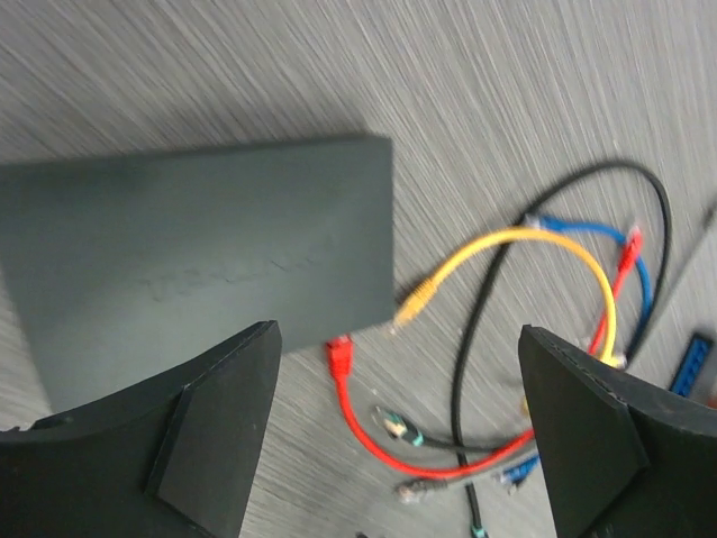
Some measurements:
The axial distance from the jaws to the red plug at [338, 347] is 6 centimetres.
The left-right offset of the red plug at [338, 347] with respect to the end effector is 3 centimetres to the left.
